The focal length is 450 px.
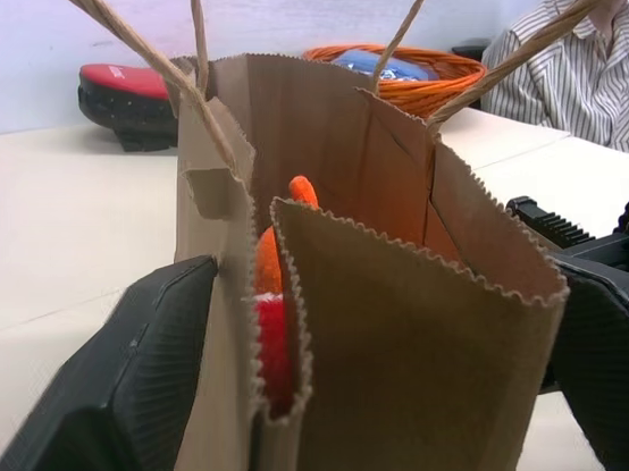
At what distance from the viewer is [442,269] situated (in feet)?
0.225

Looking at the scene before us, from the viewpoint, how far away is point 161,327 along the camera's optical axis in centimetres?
6.8

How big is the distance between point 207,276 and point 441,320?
4.5 cm

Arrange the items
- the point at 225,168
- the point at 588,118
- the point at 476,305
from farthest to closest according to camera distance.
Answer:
the point at 588,118 > the point at 225,168 > the point at 476,305

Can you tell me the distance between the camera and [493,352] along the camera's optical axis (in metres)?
0.069

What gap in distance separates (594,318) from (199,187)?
0.084 metres

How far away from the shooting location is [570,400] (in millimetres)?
74

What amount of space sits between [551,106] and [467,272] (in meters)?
0.932

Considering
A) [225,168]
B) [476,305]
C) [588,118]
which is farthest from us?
[588,118]

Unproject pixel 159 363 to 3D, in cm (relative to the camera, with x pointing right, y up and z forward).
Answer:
(-2.2, -1.9, 6.5)

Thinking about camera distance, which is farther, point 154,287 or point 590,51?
point 590,51

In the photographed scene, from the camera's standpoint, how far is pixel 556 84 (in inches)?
33.85

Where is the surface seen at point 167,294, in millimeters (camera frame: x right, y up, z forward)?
(-24, -10, 74)

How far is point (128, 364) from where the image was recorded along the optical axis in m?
0.060

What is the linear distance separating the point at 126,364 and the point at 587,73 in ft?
3.443

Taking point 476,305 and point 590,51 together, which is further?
point 590,51

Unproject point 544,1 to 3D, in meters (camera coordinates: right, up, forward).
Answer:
(0.465, 0.474, 0.896)

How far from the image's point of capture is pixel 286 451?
0.221 feet

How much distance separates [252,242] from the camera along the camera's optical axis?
0.273 feet

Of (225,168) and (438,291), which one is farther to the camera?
(225,168)

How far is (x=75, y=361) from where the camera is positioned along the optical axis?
0.061 metres

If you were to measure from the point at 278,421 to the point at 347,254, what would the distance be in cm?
3.1
